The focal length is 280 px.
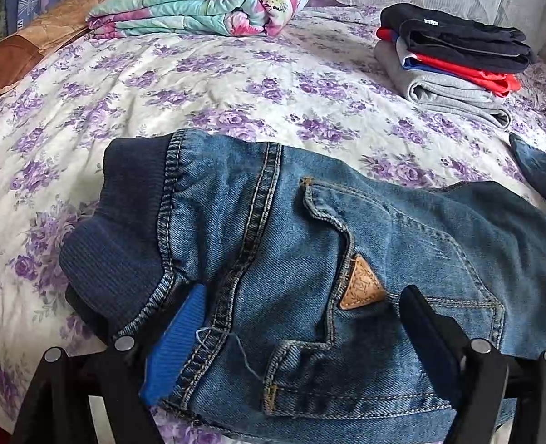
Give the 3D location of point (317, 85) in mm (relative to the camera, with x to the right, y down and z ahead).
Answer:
(50, -164, 304)

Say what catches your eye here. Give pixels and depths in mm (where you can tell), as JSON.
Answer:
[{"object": "bed", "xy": [214, 91], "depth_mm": 258}, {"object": "brown pillow", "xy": [24, 50]}, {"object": "folded floral quilt", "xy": [201, 4], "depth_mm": 384}]

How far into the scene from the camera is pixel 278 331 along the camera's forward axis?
9.6 cm

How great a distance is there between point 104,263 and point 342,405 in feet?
0.336

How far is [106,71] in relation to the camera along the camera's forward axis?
0.982ft

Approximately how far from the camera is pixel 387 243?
130 mm

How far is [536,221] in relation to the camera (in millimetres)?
152

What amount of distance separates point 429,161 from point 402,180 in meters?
0.056

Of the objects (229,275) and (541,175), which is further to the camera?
(541,175)

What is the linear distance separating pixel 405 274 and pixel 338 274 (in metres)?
0.040

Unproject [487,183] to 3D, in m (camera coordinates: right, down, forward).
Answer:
(0.180, -0.032, 0.184)

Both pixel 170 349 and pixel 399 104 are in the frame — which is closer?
pixel 170 349

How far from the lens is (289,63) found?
0.332 m

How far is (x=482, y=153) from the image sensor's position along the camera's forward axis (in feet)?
0.878

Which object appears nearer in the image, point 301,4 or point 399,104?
point 399,104

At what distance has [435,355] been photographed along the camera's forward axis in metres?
0.068

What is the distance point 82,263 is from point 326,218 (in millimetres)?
107

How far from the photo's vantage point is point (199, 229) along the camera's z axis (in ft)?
0.358
